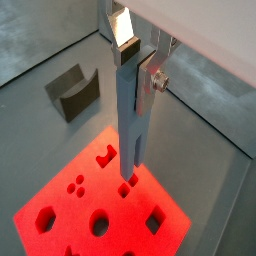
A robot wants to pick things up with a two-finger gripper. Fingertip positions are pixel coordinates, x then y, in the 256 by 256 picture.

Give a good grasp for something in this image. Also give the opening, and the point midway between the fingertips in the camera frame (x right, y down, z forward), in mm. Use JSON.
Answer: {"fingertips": [[87, 78], [102, 89]], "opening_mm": 56, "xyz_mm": [-85, -96, 441]}

